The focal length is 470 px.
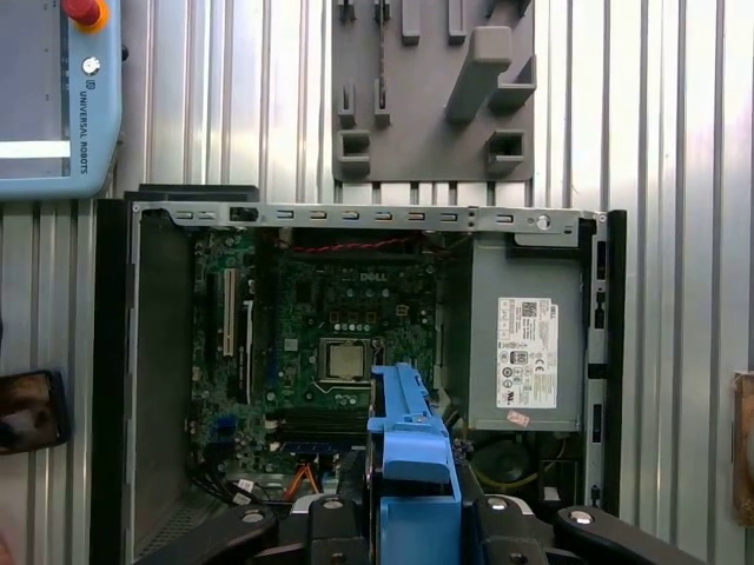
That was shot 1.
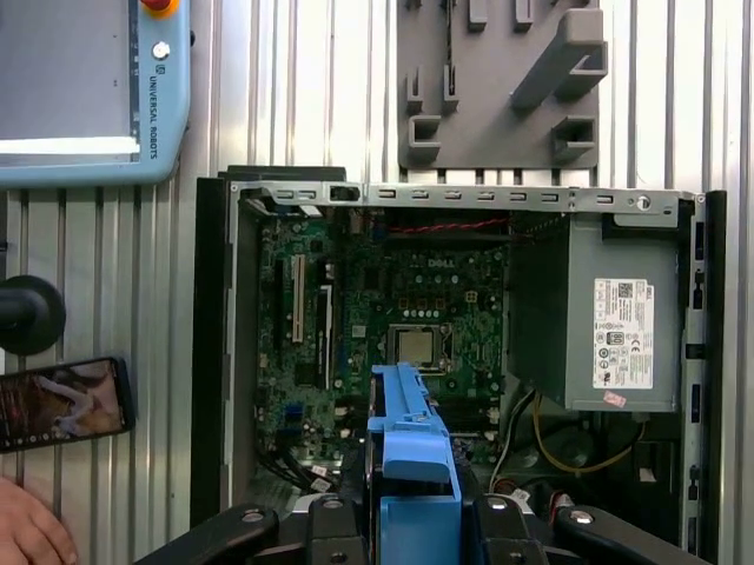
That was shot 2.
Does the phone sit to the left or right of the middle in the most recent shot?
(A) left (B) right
(A)
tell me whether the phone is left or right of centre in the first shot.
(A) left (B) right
(A)
